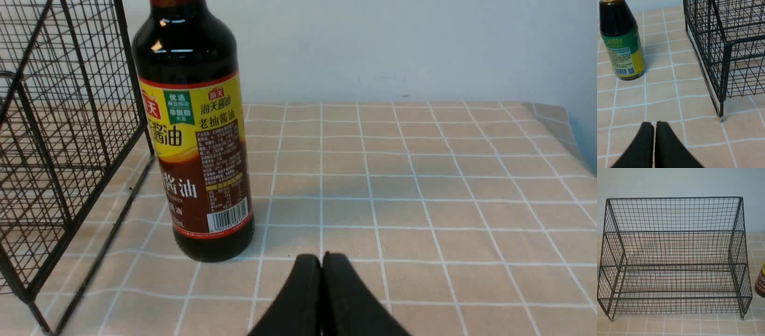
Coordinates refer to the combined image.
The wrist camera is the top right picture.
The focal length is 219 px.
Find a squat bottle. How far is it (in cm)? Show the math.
Position in the image: (621, 39)
Edge pixels: (602, 39), (638, 31)
Size in pixels = sqrt((638 - 602)**2 + (39 - 31)**2) = 37 px
Actual size ~ 5.2 cm
Distance = focal length * actual size / size in pixels = 219 * 5.2 / 37 = 30.8 cm
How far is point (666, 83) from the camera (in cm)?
34.9
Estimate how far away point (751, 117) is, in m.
0.279
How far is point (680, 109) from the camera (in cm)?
30.4
